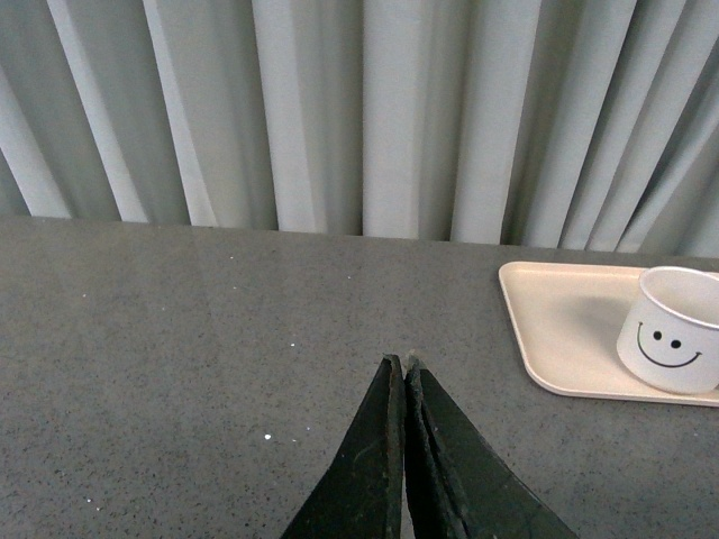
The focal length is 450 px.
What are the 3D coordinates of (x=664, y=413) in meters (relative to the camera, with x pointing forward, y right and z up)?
(0.384, 0.265, -0.119)

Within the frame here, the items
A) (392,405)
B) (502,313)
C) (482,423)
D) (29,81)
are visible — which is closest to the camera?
(392,405)

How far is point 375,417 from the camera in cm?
7.7

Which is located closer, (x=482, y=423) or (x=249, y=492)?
(x=249, y=492)

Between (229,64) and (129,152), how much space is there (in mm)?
194

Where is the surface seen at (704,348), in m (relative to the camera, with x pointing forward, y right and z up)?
(0.366, 0.285, -0.060)

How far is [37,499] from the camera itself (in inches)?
12.57

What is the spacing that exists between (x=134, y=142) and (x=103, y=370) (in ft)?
1.138

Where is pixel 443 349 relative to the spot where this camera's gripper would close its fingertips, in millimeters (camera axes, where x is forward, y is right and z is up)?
(351, 77, -53)

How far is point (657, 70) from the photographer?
48.4 cm

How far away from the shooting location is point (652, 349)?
39.5 cm

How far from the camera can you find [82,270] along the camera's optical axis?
0.585m

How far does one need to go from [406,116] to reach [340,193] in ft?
0.515

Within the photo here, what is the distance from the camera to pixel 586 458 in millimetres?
347

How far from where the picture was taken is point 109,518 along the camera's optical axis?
307 millimetres

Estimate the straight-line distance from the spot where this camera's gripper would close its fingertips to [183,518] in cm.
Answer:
28.3

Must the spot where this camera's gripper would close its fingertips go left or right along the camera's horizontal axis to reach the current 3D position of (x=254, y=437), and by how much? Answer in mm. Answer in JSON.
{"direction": "left", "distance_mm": 93}

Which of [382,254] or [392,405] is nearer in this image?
[392,405]

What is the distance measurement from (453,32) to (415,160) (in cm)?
15.3

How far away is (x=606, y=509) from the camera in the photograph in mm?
314

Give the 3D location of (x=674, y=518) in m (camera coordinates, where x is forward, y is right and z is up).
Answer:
(0.310, 0.220, -0.169)

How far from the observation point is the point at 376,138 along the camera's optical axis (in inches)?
22.64

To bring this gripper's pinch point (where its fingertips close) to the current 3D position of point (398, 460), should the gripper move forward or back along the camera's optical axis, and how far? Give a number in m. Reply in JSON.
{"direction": "back", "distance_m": 0.033}

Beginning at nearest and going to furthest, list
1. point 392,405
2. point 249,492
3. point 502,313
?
point 392,405
point 249,492
point 502,313

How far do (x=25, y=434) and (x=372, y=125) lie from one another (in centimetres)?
47.9

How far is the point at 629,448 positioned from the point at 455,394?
0.464ft

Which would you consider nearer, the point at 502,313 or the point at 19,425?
the point at 19,425
